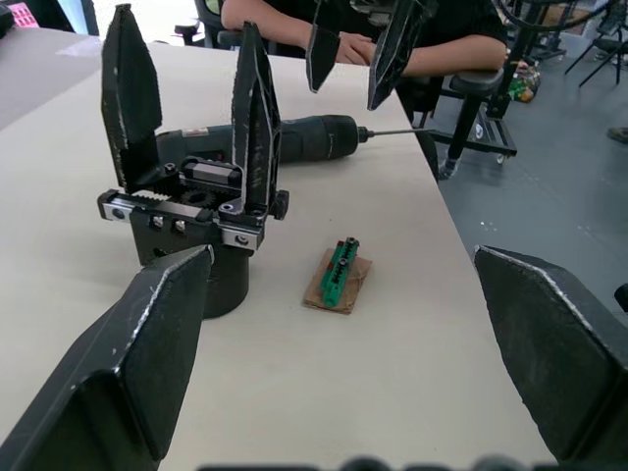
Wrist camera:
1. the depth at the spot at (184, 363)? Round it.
It's 3 in away.
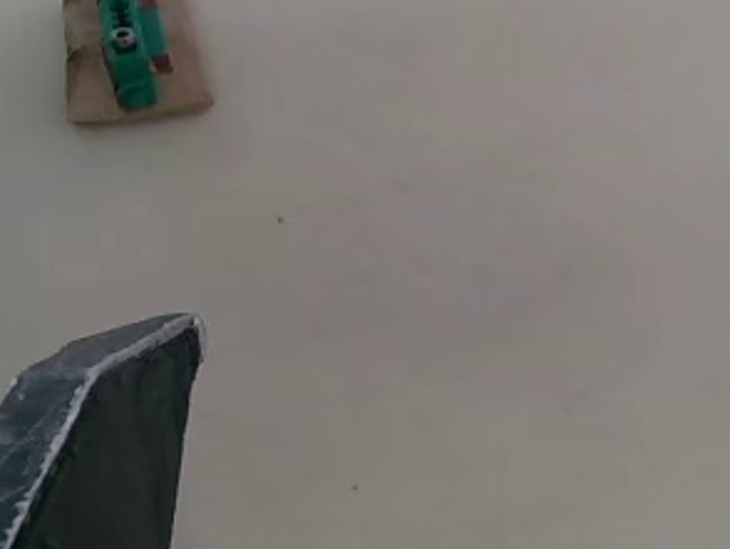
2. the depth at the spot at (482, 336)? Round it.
It's 7 in away.
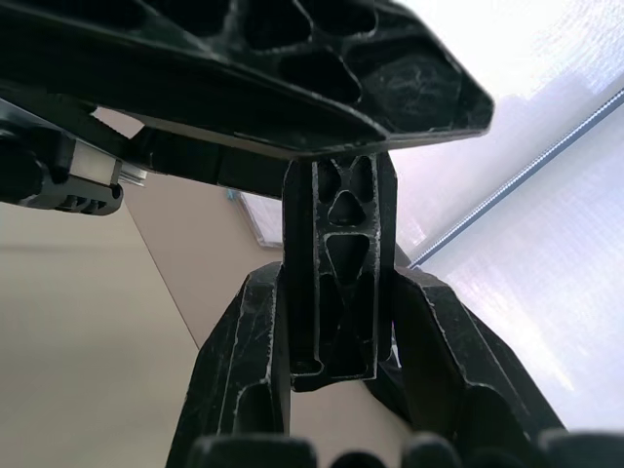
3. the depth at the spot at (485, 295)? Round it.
It's 28 in away.
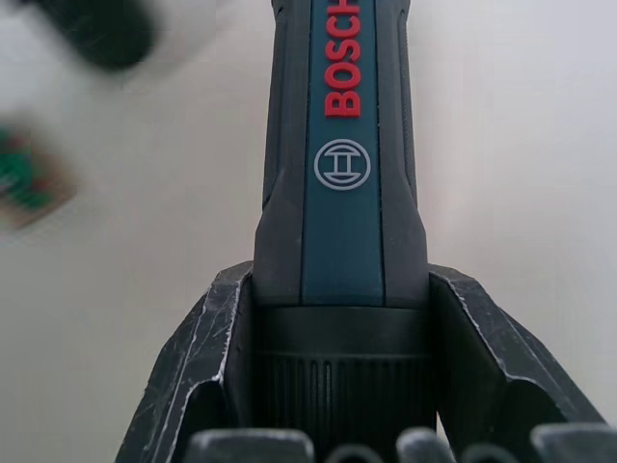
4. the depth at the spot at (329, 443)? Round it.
It's 3 in away.
